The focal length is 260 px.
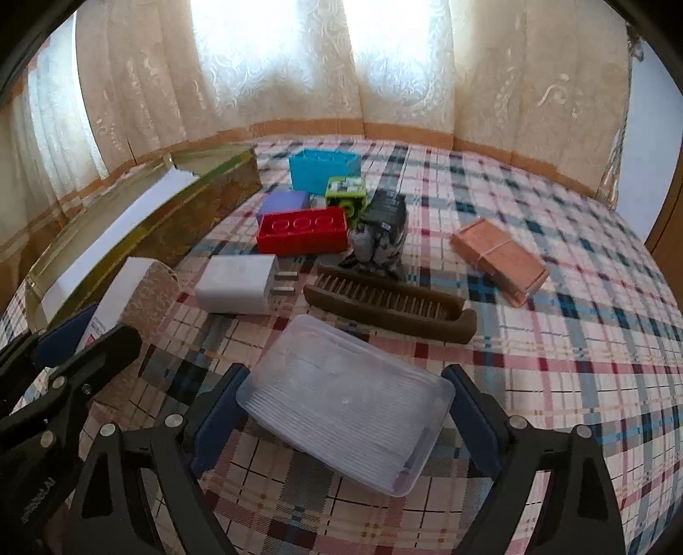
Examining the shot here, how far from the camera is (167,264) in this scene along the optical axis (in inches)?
7.22

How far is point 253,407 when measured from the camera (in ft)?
0.311

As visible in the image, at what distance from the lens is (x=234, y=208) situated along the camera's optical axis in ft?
0.796

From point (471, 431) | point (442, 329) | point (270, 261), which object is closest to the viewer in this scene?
point (471, 431)

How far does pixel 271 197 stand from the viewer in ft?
0.709

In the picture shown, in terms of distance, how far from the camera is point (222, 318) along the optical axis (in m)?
0.154

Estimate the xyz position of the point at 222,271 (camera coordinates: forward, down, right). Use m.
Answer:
(0.152, -0.014, -0.077)

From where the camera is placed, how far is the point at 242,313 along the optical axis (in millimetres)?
157

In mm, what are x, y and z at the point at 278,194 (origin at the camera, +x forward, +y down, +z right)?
(218, -89, -59)

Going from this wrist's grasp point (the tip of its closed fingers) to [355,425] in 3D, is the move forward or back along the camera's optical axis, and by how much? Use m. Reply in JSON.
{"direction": "back", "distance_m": 0.038}

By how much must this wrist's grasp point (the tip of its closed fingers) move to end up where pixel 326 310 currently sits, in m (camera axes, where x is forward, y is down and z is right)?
(0.027, -0.027, -0.012)

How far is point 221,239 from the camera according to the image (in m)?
0.210

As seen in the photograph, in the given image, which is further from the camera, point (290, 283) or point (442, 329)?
point (290, 283)

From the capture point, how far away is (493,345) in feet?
0.446

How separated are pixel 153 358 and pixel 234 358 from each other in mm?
62

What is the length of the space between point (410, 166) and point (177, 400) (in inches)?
13.48

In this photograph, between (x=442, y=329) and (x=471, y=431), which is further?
(x=442, y=329)

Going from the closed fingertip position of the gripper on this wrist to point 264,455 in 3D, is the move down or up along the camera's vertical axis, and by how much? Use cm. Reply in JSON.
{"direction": "down", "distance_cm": 3.9}

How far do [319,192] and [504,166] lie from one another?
0.998 feet

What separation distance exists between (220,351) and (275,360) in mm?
52

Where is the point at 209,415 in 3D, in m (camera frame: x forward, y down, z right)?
(0.073, 0.041, -0.045)

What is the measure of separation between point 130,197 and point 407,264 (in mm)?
377

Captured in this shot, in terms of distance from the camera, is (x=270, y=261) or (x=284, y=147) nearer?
(x=270, y=261)

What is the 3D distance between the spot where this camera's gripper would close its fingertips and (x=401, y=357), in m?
0.030

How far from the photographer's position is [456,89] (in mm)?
274

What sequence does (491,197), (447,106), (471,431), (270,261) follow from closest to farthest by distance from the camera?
(471,431) → (270,261) → (491,197) → (447,106)

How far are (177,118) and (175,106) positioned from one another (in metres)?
0.031
